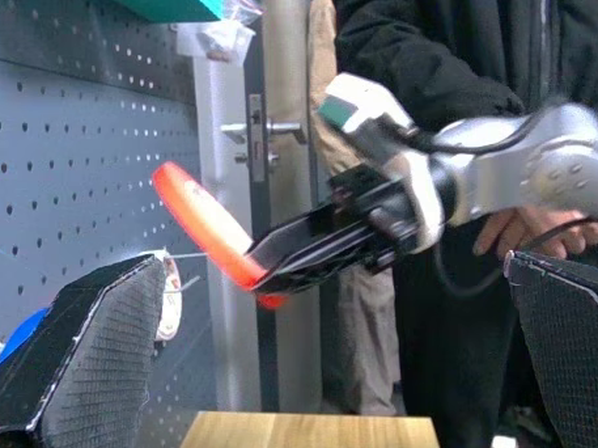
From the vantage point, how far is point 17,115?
0.310 meters

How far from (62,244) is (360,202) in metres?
0.211

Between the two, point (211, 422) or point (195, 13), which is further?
point (211, 422)

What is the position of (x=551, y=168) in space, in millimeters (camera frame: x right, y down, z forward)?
(157, -35, 323)

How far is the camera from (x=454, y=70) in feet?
1.957

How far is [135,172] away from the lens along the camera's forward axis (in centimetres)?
49.2

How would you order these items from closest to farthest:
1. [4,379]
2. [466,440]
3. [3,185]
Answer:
[4,379] < [3,185] < [466,440]

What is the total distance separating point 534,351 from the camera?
0.326 ft

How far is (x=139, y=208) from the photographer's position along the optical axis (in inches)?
19.58

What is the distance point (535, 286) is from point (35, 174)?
1.037 ft

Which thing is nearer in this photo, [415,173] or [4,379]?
[4,379]

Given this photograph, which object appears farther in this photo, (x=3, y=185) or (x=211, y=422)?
(x=211, y=422)

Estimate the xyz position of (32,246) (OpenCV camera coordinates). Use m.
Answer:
(-0.169, 0.015, 0.323)

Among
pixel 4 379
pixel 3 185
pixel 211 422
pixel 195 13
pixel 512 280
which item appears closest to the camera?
pixel 4 379

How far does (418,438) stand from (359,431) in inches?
2.57

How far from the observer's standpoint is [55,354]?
68 mm

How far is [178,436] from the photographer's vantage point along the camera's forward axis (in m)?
0.589

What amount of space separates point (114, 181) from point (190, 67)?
277 mm

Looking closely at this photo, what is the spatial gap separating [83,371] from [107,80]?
41.1 cm

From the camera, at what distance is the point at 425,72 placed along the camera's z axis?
1.984ft

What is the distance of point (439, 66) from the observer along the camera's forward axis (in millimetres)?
604

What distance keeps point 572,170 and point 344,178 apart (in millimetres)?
141

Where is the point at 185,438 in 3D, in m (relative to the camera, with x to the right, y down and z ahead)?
(-0.133, 0.250, 0.598)
